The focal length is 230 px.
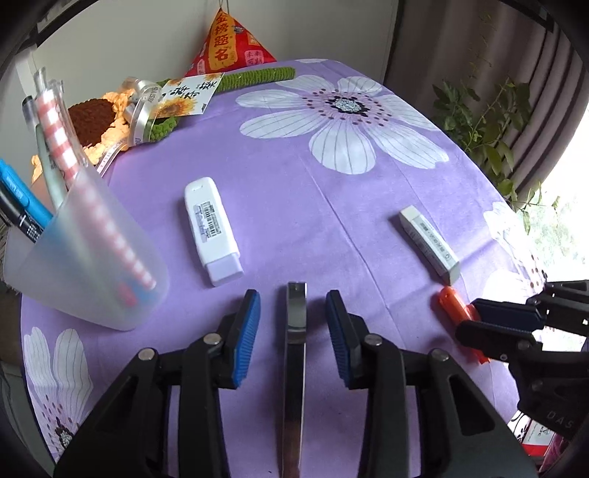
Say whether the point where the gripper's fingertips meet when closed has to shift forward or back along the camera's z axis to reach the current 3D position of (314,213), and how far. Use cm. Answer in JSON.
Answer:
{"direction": "forward", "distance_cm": 2.5}

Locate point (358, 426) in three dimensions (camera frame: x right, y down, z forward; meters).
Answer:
(0.034, 0.102, 0.089)

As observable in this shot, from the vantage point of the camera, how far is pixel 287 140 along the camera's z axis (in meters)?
0.20

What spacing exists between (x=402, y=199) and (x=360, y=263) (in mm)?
71

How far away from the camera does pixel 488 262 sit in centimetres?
13.6

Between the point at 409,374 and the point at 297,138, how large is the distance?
20.2 cm

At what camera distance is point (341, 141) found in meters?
0.20

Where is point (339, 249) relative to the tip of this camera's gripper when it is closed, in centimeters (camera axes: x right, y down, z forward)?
(2.8, -2.9, 1.2)

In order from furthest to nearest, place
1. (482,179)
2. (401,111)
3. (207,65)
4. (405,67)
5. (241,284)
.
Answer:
(405,67) > (207,65) > (401,111) > (482,179) > (241,284)

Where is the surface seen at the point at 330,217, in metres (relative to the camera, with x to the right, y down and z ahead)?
(0.024, -0.016, 0.154)

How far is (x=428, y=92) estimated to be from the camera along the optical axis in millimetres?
543

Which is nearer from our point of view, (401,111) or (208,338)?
(208,338)

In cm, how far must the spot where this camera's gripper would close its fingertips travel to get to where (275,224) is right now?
5.1

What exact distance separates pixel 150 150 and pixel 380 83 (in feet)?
2.72

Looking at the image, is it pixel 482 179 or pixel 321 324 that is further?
pixel 482 179

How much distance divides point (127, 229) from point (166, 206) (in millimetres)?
75

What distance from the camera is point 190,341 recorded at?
11.1 cm

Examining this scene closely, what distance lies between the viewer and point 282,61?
0.32 metres

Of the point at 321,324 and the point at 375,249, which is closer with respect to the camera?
the point at 321,324

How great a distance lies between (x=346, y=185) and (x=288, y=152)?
0.06 m

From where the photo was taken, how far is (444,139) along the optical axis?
8.48 inches

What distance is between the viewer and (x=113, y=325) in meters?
0.10

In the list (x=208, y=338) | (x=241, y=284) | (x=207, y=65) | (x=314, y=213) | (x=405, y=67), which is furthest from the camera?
(x=405, y=67)

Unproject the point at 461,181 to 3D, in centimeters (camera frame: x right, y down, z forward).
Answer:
(17.1, -6.0, 18.1)

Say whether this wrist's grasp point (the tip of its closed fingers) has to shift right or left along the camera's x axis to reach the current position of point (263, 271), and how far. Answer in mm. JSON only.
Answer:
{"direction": "left", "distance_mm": 19}

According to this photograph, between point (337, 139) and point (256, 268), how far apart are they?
14.4 centimetres

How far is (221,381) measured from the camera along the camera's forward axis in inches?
2.52
